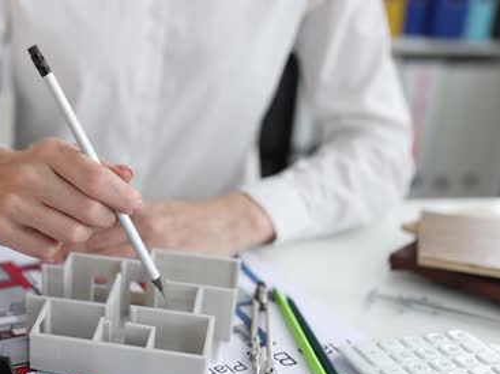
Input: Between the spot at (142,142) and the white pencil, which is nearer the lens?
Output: the white pencil
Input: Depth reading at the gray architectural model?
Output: 27.0 in
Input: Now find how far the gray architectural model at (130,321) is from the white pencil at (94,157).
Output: 4.3 in
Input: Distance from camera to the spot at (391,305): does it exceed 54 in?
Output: no
